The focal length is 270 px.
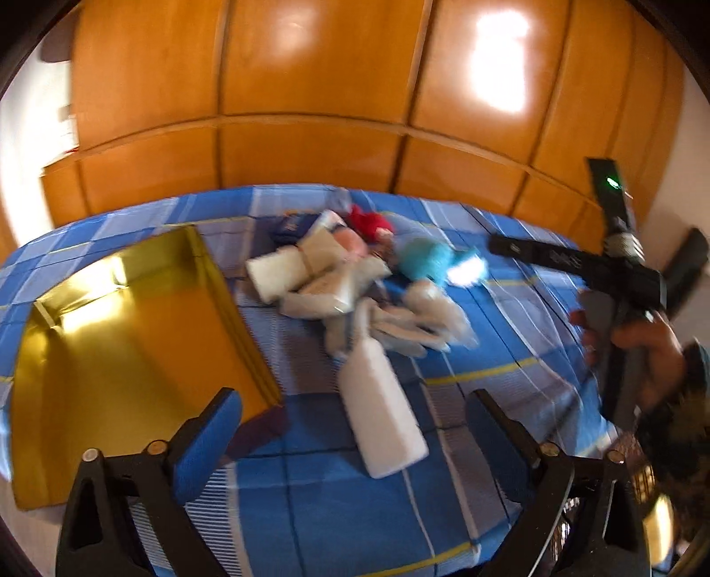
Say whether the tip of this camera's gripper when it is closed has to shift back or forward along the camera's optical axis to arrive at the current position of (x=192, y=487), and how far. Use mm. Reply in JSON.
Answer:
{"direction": "back", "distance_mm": 70}

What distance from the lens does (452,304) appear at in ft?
0.87

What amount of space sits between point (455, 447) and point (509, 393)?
9.2cm

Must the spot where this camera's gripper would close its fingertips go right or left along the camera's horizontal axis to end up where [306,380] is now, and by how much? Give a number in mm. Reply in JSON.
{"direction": "left", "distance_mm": 39}

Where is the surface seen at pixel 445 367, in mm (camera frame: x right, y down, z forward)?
(92, 57, 257)

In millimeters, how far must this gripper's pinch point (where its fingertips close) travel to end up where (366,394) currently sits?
62

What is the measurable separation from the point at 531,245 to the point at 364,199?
366 mm

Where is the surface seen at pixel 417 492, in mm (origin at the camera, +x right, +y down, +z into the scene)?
(49, 138, 169)

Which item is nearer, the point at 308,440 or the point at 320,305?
the point at 308,440

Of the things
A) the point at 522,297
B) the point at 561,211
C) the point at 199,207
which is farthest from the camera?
the point at 561,211

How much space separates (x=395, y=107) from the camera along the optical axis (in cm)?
43.5

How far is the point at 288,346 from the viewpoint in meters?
0.25

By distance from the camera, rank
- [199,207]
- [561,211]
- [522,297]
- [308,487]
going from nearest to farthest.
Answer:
[308,487]
[522,297]
[199,207]
[561,211]

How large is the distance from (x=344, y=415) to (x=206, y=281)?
213mm

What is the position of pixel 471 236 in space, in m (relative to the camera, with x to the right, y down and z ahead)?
(0.238, -0.147, 0.498)

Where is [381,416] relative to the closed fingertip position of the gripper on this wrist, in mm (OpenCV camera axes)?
(20, 37, 42)

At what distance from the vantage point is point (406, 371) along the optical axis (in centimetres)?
24.8

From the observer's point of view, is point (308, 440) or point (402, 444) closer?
point (402, 444)

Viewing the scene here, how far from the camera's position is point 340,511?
0.503 ft

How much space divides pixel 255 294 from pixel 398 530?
0.27 meters

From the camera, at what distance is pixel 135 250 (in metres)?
0.25

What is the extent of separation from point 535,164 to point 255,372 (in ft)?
2.69

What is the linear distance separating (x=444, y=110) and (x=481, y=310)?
443mm

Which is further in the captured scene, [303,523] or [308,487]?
[308,487]

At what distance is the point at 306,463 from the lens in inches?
6.92

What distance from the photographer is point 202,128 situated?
0.38 metres

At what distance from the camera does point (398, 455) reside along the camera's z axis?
15.7 centimetres
